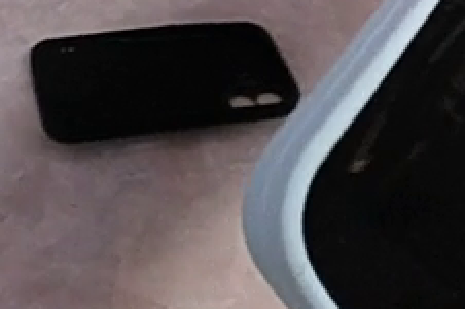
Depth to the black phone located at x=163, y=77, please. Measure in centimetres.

43 centimetres

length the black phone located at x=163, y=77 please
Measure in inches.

6 inches

